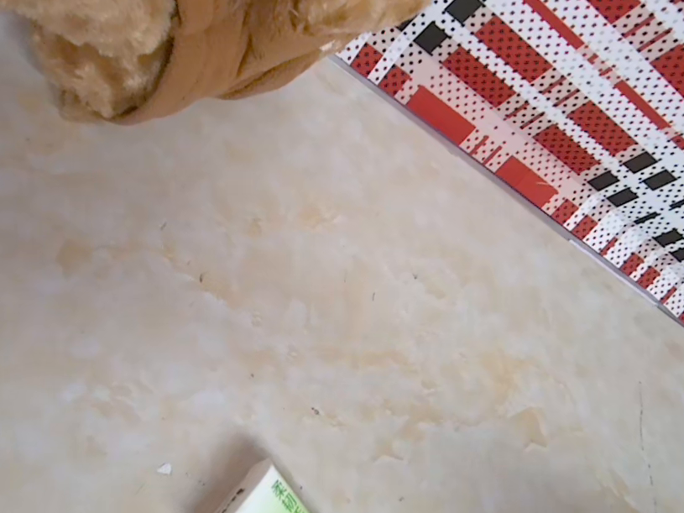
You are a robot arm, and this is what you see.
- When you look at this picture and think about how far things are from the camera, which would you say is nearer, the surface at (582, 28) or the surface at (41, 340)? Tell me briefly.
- The surface at (41, 340) is nearer the lens.
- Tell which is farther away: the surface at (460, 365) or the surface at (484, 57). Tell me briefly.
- The surface at (484, 57), by depth.
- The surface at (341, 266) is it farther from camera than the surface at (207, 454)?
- Yes
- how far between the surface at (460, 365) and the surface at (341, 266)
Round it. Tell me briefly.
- 12 centimeters or so.
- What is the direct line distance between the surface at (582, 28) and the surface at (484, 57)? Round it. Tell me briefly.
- Around 7 centimeters.
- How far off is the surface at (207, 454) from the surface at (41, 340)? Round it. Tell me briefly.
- Somewhere around 10 centimeters.
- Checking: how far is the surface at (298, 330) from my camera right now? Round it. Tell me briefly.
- Somewhere near 35 centimeters.
